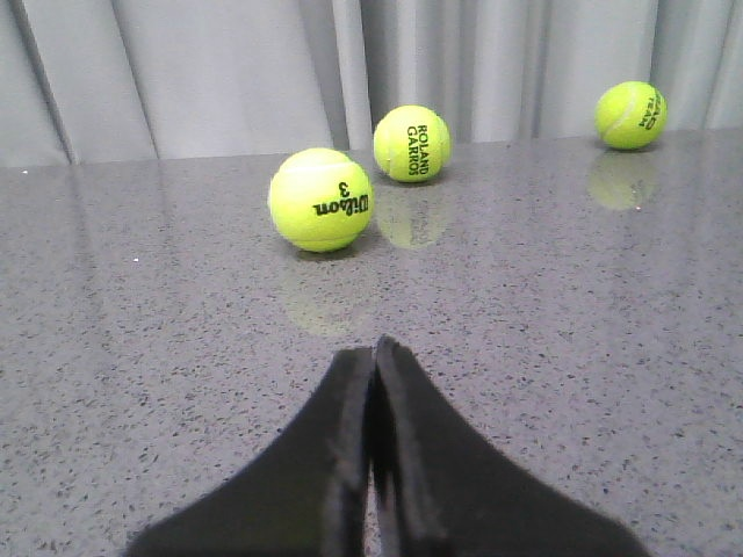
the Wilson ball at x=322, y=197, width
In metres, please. 0.067 metres
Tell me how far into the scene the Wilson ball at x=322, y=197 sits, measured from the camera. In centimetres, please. 34.6 centimetres
